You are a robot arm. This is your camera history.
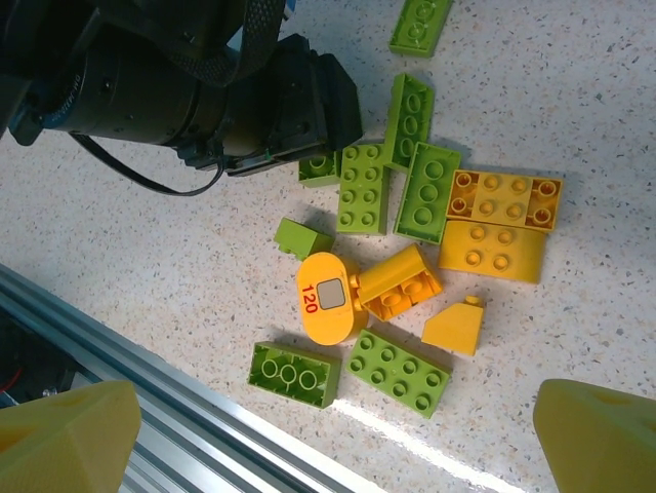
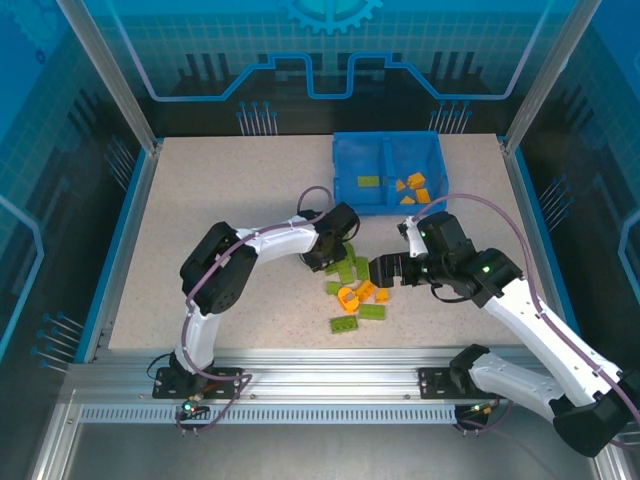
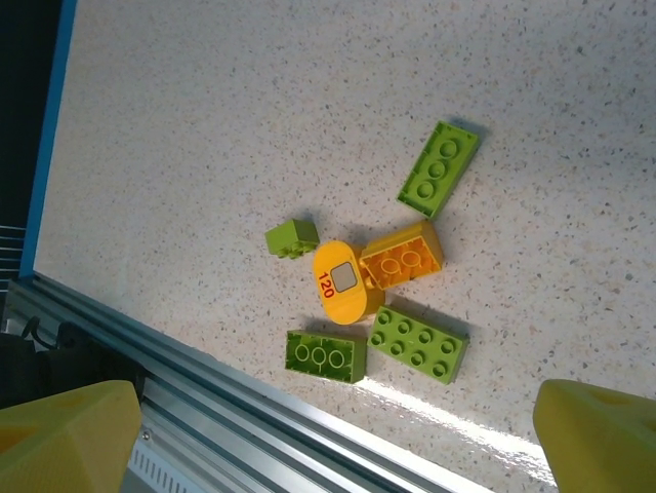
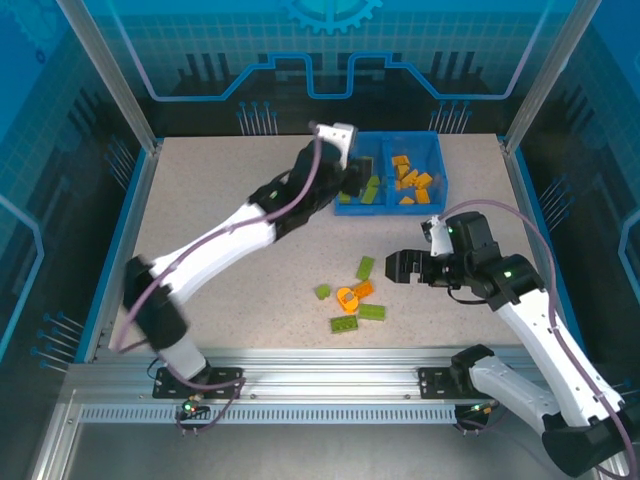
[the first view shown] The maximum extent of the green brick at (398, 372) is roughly 6.3 centimeters.
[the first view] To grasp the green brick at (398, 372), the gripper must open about 3.2 centimeters.
